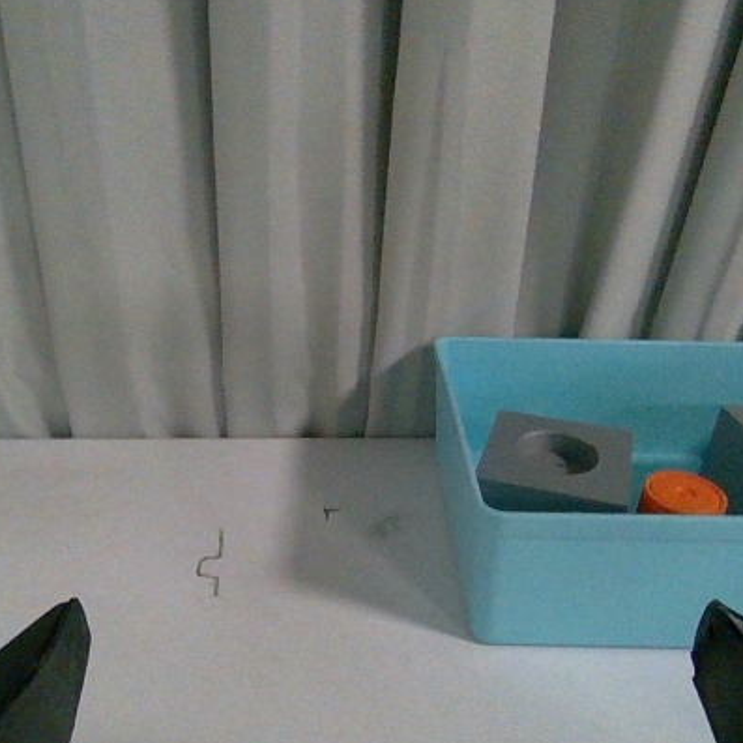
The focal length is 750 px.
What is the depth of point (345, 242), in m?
0.549
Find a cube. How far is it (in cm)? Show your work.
Location: (539, 465)
Opposite edges: (480, 460), (629, 463)
Size in the image = sqrt((629 - 480)^2 + (463 - 460)^2) = 149 px
True size: about 9.3 cm
Depth = focal length * true size / size in the image = 750 * 9.3 / 149 = 46.8 cm
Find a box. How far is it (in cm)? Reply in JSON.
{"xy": [601, 581], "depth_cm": 41.0}
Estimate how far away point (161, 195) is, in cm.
53.2
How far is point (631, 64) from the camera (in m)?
0.500
